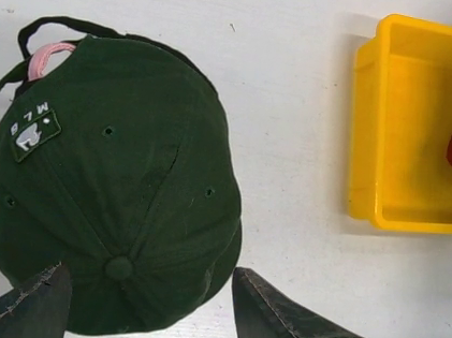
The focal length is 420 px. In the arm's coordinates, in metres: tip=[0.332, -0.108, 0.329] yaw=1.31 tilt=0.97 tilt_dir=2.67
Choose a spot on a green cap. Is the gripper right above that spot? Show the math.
Green cap: pixel (104, 176)
Going straight down, the gripper lands at: (115, 268)
Offset right in the image ≈ -0.006 m
Offset up in the image ≈ 0.047 m
Image right, in the arm's axes = (cos(yaw), sin(yaw)) = (cos(1.31), sin(1.31)) = (0.258, 0.966)
Image up, in the arm's axes = (-sin(yaw), cos(yaw)) = (-0.966, 0.258)
Move = offset right × image right + offset up × image up = -0.006 × (0.258, 0.966) + 0.047 × (-0.966, 0.258) = (-0.047, 0.006) m
Target = tip + move = (0.332, -0.108) + (-0.047, 0.006) = (0.285, -0.102) m
Length of the move = √((-0.047)² + 0.006²) = 0.047 m
Lined up (within 0.02 m)? 0.047 ≥ 0.02, so no
